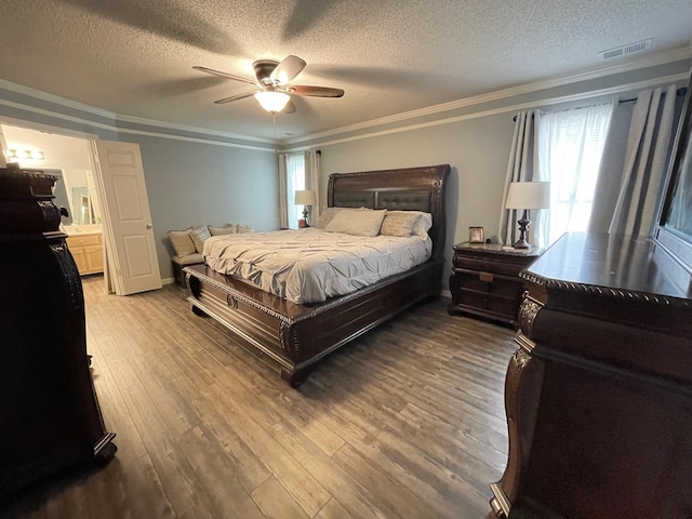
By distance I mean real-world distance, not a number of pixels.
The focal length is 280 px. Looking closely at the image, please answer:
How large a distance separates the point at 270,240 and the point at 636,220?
3485mm

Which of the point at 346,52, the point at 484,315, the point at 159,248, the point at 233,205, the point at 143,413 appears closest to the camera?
the point at 143,413

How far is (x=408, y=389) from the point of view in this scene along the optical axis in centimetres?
205

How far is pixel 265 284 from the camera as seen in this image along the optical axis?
2.41m

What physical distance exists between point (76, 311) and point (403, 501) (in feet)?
5.80

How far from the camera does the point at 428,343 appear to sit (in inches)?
106

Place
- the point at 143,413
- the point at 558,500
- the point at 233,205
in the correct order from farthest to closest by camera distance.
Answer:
the point at 233,205 → the point at 143,413 → the point at 558,500

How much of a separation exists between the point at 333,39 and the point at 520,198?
7.21 feet

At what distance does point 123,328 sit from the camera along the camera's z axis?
119 inches

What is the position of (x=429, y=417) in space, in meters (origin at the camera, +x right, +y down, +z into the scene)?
(0.54, 1.03, 1.79)

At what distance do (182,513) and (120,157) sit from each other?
14.4ft

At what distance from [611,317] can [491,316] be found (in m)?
2.46

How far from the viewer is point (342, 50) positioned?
86.6 inches

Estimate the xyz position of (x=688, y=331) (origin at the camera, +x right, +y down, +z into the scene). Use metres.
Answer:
(0.86, 0.18, 0.69)

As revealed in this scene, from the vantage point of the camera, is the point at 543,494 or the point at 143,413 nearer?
the point at 543,494

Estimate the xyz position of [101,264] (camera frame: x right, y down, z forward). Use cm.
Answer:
(-453, 9, 511)

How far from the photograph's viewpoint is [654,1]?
165cm

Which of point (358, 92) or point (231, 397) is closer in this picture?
point (231, 397)

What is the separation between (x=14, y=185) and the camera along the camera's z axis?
3.65ft

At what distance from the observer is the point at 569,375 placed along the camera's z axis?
89cm

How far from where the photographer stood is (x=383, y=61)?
7.78ft

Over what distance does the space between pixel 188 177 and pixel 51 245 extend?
3984 millimetres
